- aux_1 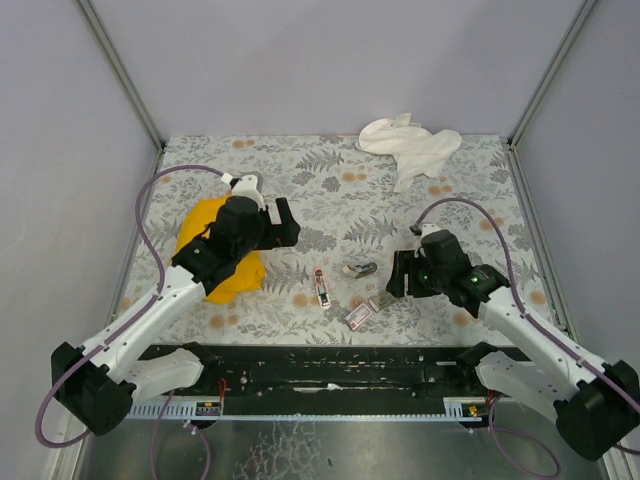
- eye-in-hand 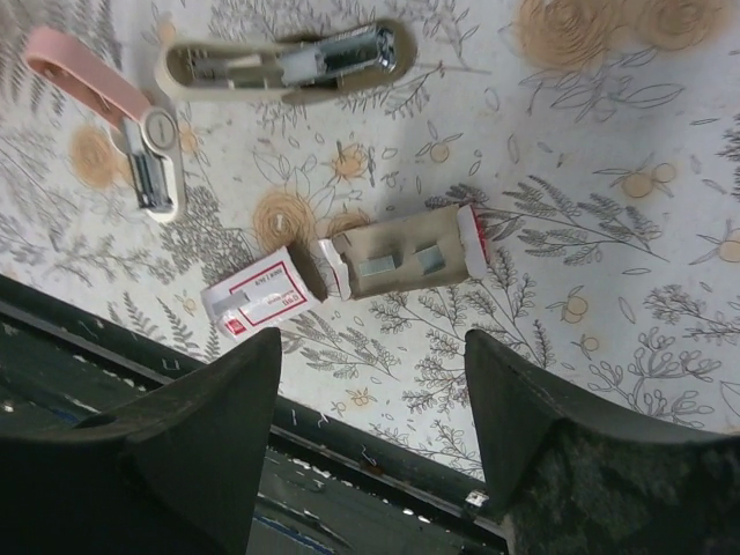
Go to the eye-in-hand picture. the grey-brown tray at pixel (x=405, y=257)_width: 1.5 in.
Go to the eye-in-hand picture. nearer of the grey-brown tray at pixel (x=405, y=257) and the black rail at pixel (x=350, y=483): The grey-brown tray.
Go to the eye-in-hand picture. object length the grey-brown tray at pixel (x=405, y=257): 3.1 in.
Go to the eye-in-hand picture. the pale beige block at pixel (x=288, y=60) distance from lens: 8.4 in.
